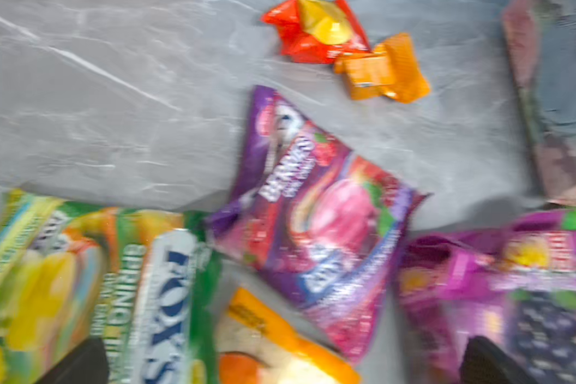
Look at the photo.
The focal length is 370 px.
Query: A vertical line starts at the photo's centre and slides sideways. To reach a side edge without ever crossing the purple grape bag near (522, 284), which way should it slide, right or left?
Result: left
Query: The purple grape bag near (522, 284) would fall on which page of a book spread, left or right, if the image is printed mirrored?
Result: left
